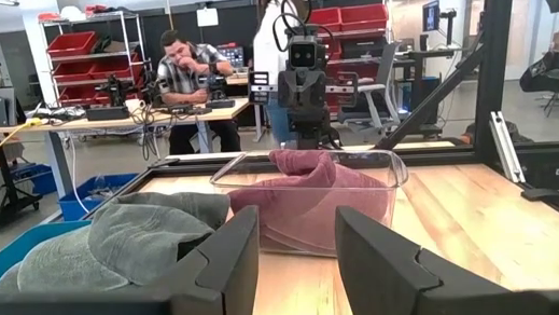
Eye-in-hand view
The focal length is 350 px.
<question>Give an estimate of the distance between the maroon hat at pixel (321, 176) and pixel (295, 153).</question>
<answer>10.1 centimetres.</answer>
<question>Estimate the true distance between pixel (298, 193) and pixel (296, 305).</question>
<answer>13.0 centimetres.</answer>
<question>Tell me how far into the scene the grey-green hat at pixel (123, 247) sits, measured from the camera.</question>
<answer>29.0 centimetres.</answer>
